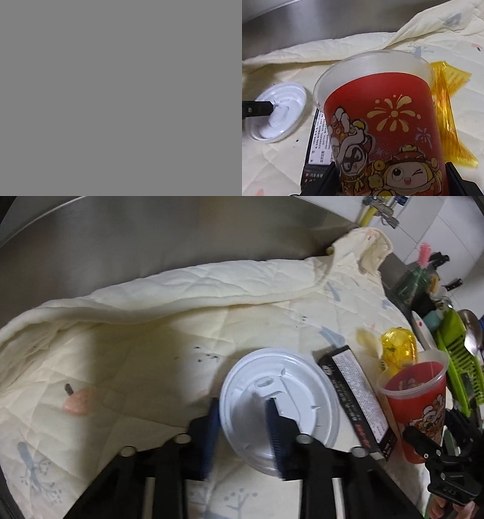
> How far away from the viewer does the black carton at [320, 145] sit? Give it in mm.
Its depth is about 157 millimeters.
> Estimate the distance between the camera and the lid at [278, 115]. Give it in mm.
Approximately 215 millimeters.
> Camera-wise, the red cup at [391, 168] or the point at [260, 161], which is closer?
The red cup at [391, 168] is in front.
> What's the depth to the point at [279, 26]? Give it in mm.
About 279 millimeters from the camera.
